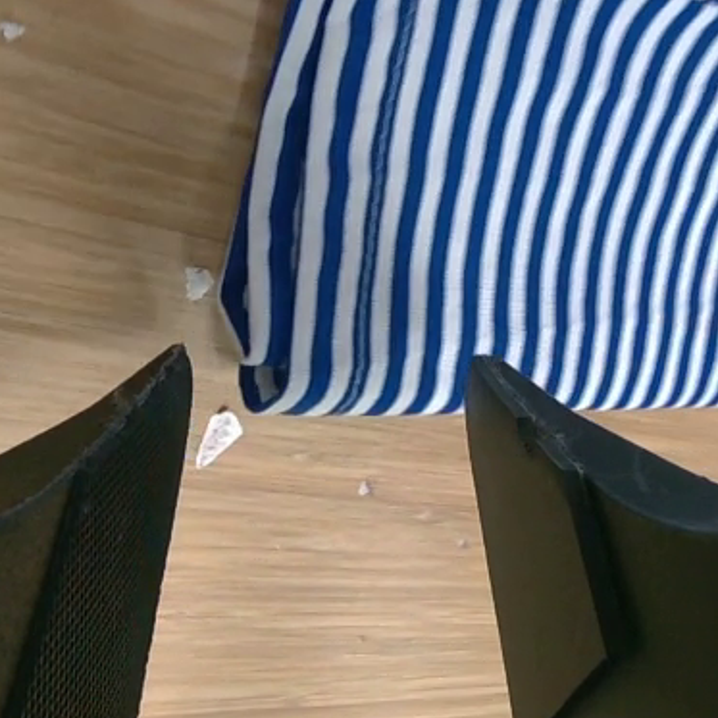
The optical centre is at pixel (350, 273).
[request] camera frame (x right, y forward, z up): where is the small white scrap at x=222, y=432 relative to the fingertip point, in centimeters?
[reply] (-2.7, 2.9, -1.9)
